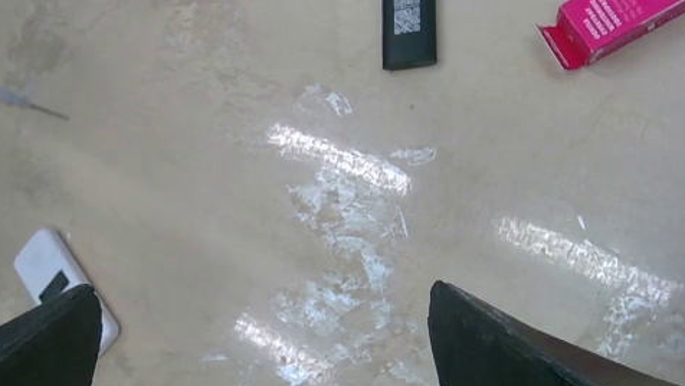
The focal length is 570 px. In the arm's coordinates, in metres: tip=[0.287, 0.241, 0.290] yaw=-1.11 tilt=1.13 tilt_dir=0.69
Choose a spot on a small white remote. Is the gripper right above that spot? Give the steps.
Small white remote: at (46, 265)
Going straight down, the gripper lands at: (433, 326)
Error right in the image ~ -0.342 m
Error up in the image ~ 0.058 m
Image right, in the arm's axes = (cos(yaw), sin(yaw)) = (cos(-1.11), sin(-1.11)) = (0.445, -0.896)
Image up, in the arm's axes = (-sin(yaw), cos(yaw)) = (0.896, 0.445)
Move = error right * image right + error up * image up = -0.342 * (0.445, -0.896) + 0.058 * (0.896, 0.445) = (-0.100, 0.332) m
Goal = tip + move = (0.287, 0.241) + (-0.100, 0.332) = (0.187, 0.573) m
Length of the move = sqrt((-0.100)**2 + 0.332**2) = 0.347 m
Lined up (within 0.02 m)? 0.347 >= 0.02, so no
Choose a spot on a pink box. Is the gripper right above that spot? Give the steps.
Pink box: at (619, 10)
Going straight down, the gripper lands at: (433, 326)
Error right in the image ~ 0.127 m
Error up in the image ~ 0.185 m
Image right, in the arm's axes = (cos(yaw), sin(yaw)) = (cos(-1.11), sin(-1.11)) = (0.445, -0.896)
Image up, in the arm's axes = (-sin(yaw), cos(yaw)) = (0.896, 0.445)
Move = error right * image right + error up * image up = 0.127 * (0.445, -0.896) + 0.185 * (0.896, 0.445) = (0.222, -0.031) m
Goal = tip + move = (0.287, 0.241) + (0.222, -0.031) = (0.509, 0.210) m
Length of the move = sqrt(0.222**2 + (-0.031)**2) = 0.224 m
Lined up (within 0.02 m)? 0.224 >= 0.02, so no
